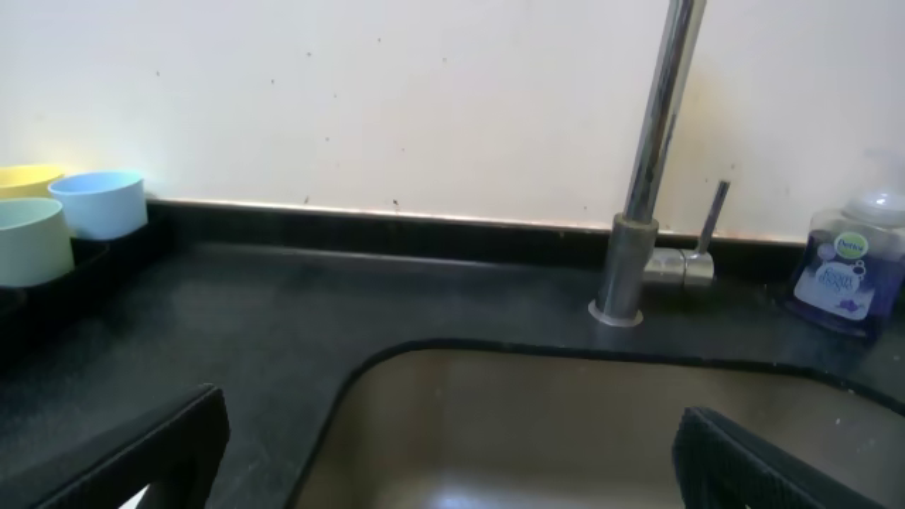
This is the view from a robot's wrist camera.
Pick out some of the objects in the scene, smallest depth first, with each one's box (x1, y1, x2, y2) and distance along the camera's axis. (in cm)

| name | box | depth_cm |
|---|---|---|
| kitchen sink | [290, 351, 905, 509] | 33.0 |
| black tray | [0, 213, 173, 369] | 35.3 |
| pale green cup | [0, 198, 75, 287] | 37.3 |
| silver metal faucet | [588, 0, 728, 327] | 40.7 |
| purple soap bottle | [785, 191, 905, 339] | 42.5 |
| light blue cup | [48, 171, 147, 240] | 44.0 |

